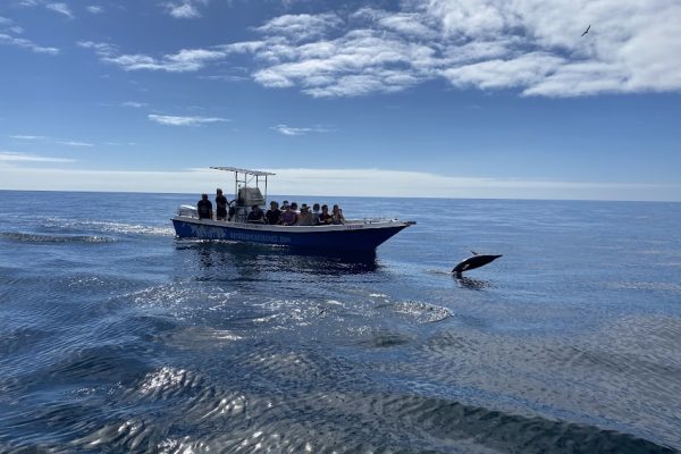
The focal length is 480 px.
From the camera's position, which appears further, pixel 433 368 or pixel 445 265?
pixel 445 265

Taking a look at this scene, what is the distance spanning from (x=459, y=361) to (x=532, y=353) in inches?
76.3

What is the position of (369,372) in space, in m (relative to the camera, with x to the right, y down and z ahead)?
(0.53, 2.67, 8.76)

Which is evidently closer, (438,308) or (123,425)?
(123,425)

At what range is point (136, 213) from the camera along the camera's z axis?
64.0 m

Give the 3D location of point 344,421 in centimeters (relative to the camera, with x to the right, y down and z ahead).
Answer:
(6, 286, 703)

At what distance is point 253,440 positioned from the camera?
6.48 meters

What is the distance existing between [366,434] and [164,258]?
18.3 metres

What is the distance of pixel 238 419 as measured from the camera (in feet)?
22.9

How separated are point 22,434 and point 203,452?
8.34 ft

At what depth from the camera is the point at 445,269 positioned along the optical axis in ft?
72.9

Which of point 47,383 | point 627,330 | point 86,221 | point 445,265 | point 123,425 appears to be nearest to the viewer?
point 123,425

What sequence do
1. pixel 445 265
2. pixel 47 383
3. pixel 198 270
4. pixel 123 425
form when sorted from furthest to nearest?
pixel 445 265 → pixel 198 270 → pixel 47 383 → pixel 123 425

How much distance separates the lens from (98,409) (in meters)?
7.16

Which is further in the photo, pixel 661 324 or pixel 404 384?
pixel 661 324

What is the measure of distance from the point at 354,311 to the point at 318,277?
17.6ft

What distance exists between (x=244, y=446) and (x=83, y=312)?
8.27 meters

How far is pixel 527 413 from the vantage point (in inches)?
291

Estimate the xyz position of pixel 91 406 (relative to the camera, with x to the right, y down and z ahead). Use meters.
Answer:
(-3.76, 2.71, 7.21)

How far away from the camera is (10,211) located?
205 feet

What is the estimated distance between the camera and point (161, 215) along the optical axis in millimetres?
64312

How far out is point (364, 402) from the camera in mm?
7617

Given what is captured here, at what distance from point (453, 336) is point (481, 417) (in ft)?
13.0
